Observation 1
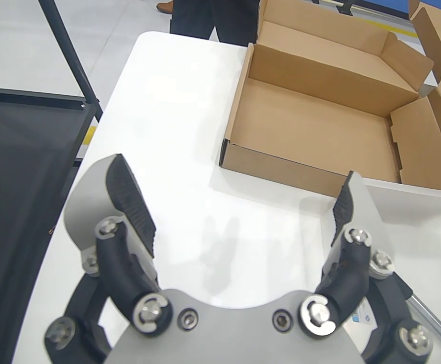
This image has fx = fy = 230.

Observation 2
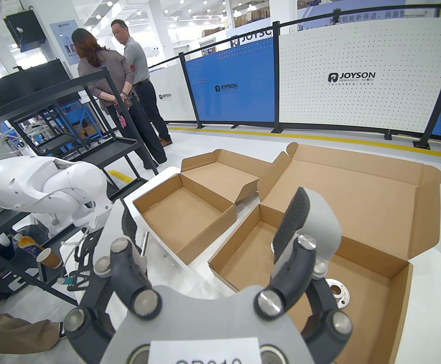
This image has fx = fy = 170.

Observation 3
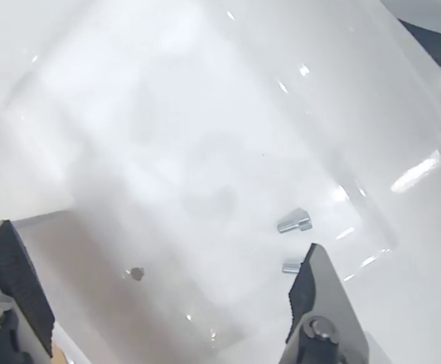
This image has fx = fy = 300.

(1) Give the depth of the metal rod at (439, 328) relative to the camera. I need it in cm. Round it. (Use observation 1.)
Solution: 27
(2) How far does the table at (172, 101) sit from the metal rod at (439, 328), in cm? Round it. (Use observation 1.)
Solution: 49
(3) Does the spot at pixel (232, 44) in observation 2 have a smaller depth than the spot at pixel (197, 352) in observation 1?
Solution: no
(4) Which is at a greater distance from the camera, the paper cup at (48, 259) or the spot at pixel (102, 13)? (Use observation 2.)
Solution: spot at pixel (102, 13)
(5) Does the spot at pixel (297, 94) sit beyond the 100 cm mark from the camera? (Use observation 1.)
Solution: no
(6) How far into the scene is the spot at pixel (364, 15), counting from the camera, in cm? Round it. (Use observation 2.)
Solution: 124
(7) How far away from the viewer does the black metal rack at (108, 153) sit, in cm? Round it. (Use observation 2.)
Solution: 77
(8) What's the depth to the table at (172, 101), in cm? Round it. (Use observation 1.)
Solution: 37
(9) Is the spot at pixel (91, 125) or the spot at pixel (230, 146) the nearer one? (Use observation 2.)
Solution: spot at pixel (230, 146)
